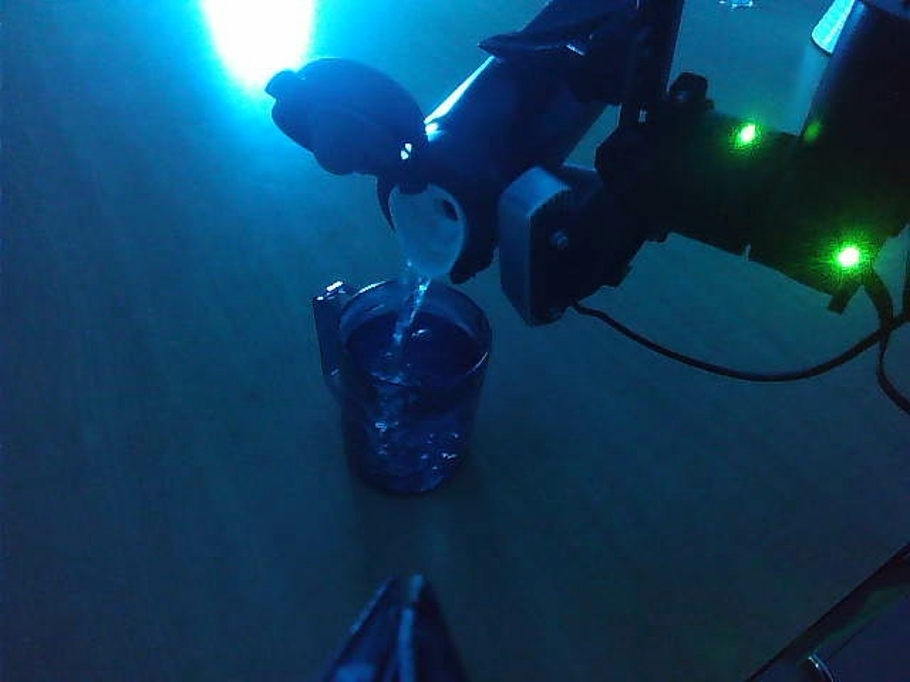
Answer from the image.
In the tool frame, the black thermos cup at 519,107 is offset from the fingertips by 3.0 cm right, 3.1 cm up and 23.9 cm forward.
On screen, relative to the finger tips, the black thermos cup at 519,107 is higher.
